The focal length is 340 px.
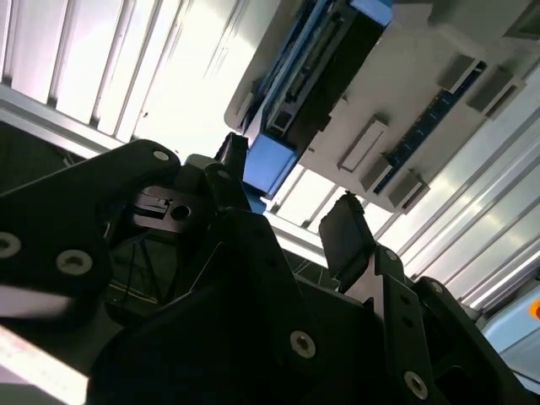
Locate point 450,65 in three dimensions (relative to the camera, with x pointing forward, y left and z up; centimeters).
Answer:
(27.8, -15.3, 11.4)

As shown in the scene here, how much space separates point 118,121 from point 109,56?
5.9 centimetres

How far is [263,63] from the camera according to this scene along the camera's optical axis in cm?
28.5

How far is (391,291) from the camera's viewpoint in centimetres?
9.3

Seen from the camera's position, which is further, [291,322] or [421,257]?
[421,257]

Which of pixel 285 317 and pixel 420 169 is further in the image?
pixel 420 169

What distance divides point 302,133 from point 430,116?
7.30 inches

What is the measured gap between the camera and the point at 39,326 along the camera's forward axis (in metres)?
0.057

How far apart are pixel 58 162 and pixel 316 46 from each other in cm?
135.6

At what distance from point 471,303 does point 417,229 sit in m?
0.153

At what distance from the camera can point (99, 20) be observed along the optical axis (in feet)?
0.895

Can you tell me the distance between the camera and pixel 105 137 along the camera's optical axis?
0.325 m

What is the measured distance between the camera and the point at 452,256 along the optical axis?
15.55 inches

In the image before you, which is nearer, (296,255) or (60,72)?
(60,72)

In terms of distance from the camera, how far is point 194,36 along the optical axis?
27.9 cm

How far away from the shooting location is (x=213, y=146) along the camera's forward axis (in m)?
0.330

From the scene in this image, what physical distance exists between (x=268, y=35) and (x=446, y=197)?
24.4 centimetres

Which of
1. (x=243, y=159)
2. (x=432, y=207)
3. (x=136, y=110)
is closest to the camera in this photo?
(x=243, y=159)

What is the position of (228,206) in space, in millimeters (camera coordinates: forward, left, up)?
(100, 12, -2)

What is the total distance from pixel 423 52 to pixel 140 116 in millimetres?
255

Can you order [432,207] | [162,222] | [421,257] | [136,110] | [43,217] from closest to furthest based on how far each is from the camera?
[43,217] < [162,222] < [136,110] < [432,207] < [421,257]

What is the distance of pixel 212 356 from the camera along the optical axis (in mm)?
63

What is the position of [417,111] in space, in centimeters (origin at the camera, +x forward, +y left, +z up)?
(30.0, -13.4, 8.0)
